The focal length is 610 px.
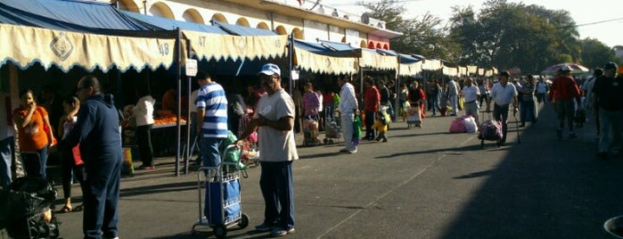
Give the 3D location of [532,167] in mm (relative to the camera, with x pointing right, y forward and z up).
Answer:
(3860, 10695, -833)

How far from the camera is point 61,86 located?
13.3 m

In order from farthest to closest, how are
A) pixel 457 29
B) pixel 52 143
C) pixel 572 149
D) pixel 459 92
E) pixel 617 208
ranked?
pixel 457 29 → pixel 459 92 → pixel 572 149 → pixel 52 143 → pixel 617 208

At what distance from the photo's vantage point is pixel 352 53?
1697cm

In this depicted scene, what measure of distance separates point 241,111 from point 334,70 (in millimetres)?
2998

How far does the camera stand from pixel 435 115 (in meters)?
28.2

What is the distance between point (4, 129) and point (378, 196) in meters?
5.47

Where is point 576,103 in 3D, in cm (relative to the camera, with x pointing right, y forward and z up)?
(842, 1948, 50)

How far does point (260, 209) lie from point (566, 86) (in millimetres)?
10236

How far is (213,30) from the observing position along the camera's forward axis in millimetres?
15391

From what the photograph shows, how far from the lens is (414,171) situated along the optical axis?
1061cm

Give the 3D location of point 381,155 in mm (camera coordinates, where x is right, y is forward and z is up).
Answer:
(1499, 13203, -778)

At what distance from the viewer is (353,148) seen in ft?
45.9

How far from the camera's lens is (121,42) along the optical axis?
9383 mm

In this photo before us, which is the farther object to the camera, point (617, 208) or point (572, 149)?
point (572, 149)

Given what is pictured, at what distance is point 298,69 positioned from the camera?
15609 mm

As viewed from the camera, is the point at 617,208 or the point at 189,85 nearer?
the point at 617,208

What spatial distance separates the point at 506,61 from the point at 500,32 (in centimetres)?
445

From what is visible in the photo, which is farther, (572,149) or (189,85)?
(572,149)

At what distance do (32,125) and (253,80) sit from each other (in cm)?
1174

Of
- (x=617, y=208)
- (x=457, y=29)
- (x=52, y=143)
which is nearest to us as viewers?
(x=617, y=208)

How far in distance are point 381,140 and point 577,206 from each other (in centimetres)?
939

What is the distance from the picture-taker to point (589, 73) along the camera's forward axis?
61844 mm
